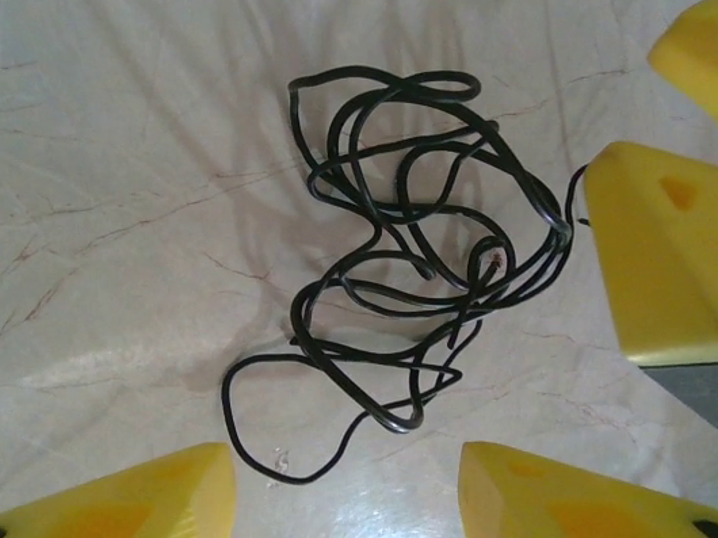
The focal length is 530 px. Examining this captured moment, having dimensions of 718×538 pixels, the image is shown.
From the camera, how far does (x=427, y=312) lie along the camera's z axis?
0.15 meters

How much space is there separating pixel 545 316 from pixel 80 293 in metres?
0.15

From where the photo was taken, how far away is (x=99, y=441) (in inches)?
4.55

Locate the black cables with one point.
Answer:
(417, 255)

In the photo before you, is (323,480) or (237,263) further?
(323,480)

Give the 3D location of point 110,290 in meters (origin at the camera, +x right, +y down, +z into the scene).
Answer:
(-0.051, 0.004, 0.106)

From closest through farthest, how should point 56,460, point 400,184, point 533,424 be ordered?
1. point 56,460
2. point 400,184
3. point 533,424

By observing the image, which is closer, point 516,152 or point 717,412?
point 717,412

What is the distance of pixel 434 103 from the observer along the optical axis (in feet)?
0.42

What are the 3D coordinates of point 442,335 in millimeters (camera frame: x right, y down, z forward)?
(24, 19, 157)

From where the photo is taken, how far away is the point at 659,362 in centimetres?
8.8

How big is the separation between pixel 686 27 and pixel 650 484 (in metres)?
0.28

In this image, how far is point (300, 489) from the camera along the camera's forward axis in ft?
0.51

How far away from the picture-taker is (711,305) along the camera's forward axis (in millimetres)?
74

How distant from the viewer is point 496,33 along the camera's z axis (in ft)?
0.45

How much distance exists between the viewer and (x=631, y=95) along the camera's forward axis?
17.4cm

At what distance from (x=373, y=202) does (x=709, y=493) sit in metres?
0.36

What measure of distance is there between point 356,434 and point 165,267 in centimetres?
8.0
